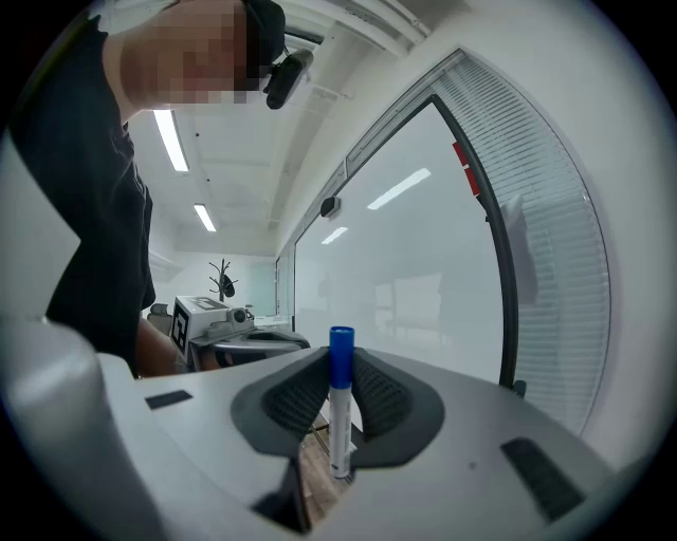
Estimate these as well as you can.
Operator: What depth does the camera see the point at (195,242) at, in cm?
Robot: 374.1 centimeters
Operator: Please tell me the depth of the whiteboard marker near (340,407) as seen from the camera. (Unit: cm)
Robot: 10.0 centimeters
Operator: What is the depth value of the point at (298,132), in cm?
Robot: 187.6 centimeters
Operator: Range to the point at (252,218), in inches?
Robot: 159.6 inches
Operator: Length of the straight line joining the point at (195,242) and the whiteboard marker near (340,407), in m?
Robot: 5.700 meters
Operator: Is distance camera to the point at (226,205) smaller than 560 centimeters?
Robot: Yes
